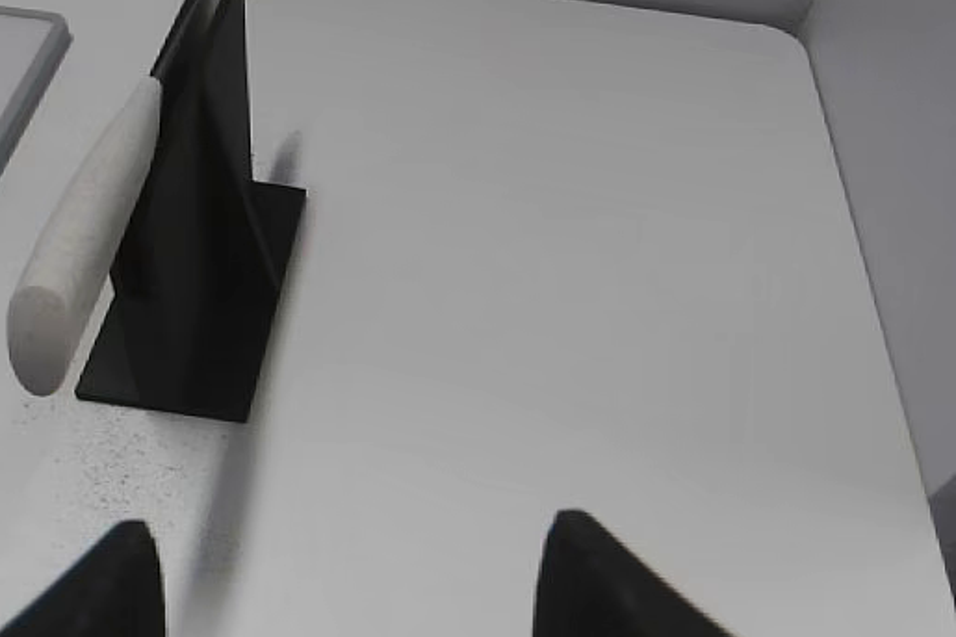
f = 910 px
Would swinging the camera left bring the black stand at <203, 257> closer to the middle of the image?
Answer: yes
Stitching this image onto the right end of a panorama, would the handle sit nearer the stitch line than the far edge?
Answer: yes
